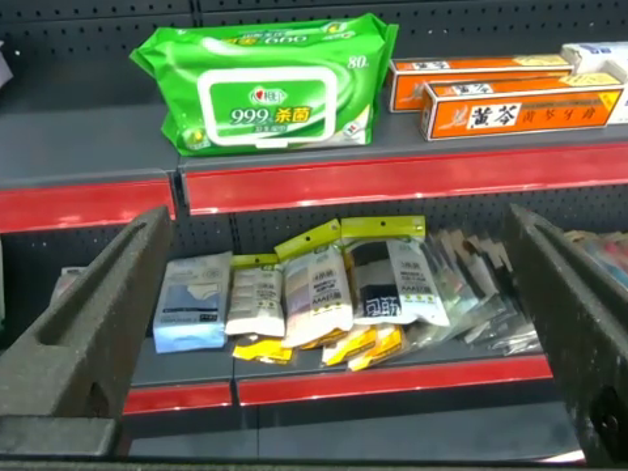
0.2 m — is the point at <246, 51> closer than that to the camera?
no
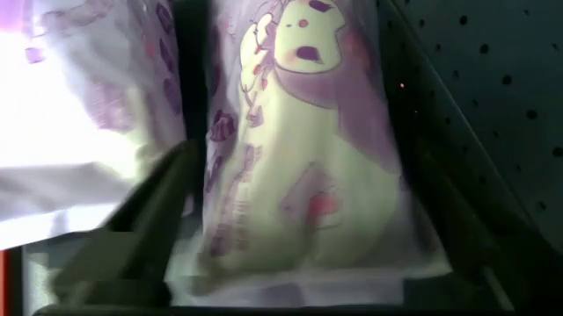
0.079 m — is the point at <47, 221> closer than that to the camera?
no
